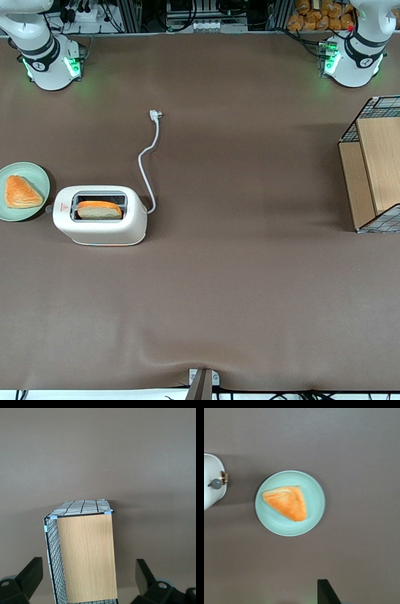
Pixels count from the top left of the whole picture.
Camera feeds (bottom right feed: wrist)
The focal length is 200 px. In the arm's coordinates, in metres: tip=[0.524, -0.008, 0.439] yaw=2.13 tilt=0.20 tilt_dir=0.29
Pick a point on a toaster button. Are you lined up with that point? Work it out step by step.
Toaster button: pixel (215, 483)
Going straight down, the gripper lands at: (278, 480)
Gap right in the picture: about -0.136 m
Gap up in the picture: about 0.020 m
Picture right, in the arm's axes = (cos(yaw), sin(yaw)) = (cos(2.13), sin(2.13)) = (-0.531, 0.848)
Picture up, in the arm's axes = (-sin(yaw), cos(yaw)) = (-0.848, -0.531)
Move = gap right * picture right + gap up * picture up = -0.136 * (-0.531, 0.848) + 0.020 * (-0.848, -0.531) = (0.055, -0.126) m
Goal = tip + move = (0.524, -0.008) + (0.055, -0.126) = (0.579, -0.134) m
Length of the move = sqrt(0.055^2 + (-0.126)^2) = 0.137 m
Lined up (within 0.02 m)? 0.137 >= 0.02, so no
